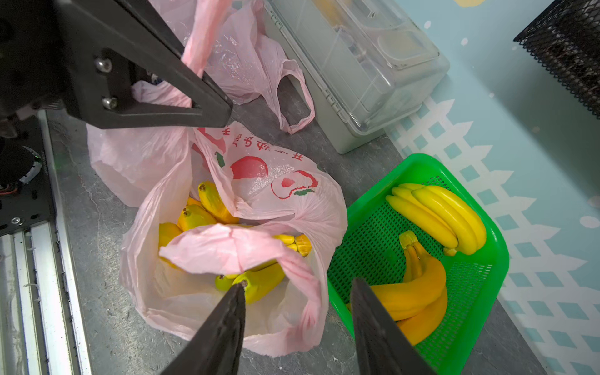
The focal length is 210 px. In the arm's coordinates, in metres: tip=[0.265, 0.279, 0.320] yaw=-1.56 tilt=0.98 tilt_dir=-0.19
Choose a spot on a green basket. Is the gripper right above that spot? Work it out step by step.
Green basket: pixel (369, 255)
Spot straight below the gripper: (245, 300)
Offset right in the picture ~ 0.251 m
Offset up in the picture ~ 0.081 m
Picture right, in the arm's axes = (cos(yaw), sin(yaw)) = (cos(-1.56), sin(-1.56)) = (0.011, -1.000)
Picture up, in the arm's axes = (-sin(yaw), cos(yaw)) = (1.000, 0.011)
Move = offset right * picture right + offset up * picture up = 0.251 * (0.011, -1.000) + 0.081 * (1.000, 0.011) = (0.084, -0.250) m
Target = tip + move = (0.265, 0.279) + (0.084, -0.250) = (0.349, 0.029) m
Length of the move = sqrt(0.084**2 + (-0.250)**2) = 0.264 m
Lined up (within 0.02 m)? 0.264 >= 0.02, so no
